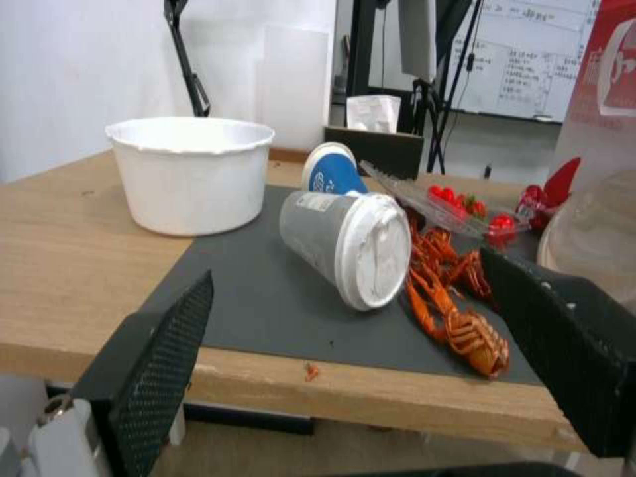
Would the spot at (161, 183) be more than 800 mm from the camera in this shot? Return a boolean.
False
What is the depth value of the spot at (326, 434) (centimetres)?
In camera coordinates, the spot at (326, 434) has a depth of 114.8 cm.
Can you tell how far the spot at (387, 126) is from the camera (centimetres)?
The range from the camera to the spot at (387, 126) is 76.0 cm.
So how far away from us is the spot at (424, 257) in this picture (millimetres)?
The distance from the camera to the spot at (424, 257) is 367 mm.
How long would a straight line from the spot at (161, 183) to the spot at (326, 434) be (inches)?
The real-world distance between the spot at (161, 183) and the spot at (326, 434) is approximately 38.4 in.
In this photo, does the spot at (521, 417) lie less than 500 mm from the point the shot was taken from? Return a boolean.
True
